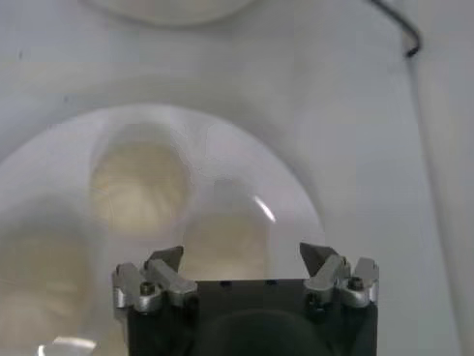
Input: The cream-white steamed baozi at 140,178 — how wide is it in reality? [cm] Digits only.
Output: 8.4
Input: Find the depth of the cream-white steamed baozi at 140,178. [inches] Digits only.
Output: 11.5
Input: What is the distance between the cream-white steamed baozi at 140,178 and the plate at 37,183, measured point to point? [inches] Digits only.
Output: 3.3
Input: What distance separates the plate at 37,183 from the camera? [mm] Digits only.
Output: 263
